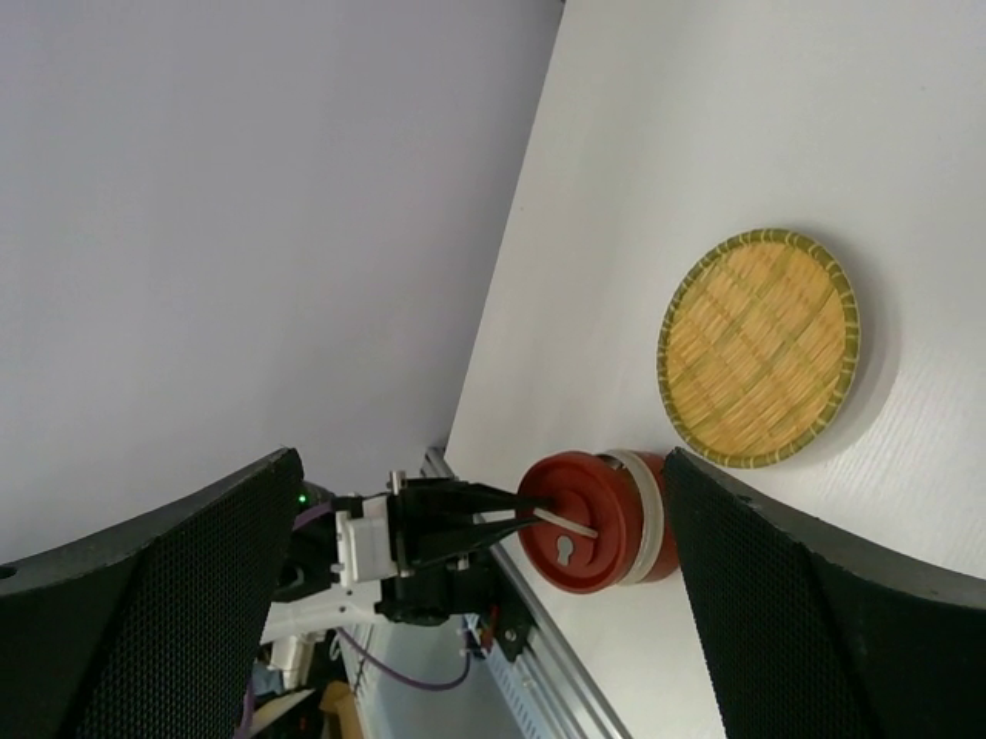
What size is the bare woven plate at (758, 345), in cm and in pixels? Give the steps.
True span ≈ 17.4 cm
Edge pixels: (758, 230), (758, 465)
Apparent span = 465 - 230 = 235 px
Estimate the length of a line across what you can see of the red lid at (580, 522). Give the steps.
True span ≈ 11.4 cm
Edge pixels: (580, 453), (580, 593)
Apparent span = 593 - 453 = 140 px
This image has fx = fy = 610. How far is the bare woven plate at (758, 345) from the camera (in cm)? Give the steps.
Distance from the camera = focal length × true span / apparent span = 610 × 17.4 / 235 = 45.2 cm
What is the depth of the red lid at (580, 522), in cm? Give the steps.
Distance from the camera = focal length × true span / apparent span = 610 × 11.4 / 140 = 49.7 cm
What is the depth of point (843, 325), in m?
0.39
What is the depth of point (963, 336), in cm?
33.8
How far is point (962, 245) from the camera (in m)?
0.34
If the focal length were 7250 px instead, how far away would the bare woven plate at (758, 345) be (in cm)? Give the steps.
Distance from the camera = focal length × true span / apparent span = 7250 × 17.4 / 235 = 536.8 cm
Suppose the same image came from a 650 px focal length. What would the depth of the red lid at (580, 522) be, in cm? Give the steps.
Distance from the camera = focal length × true span / apparent span = 650 × 11.4 / 140 = 52.9 cm
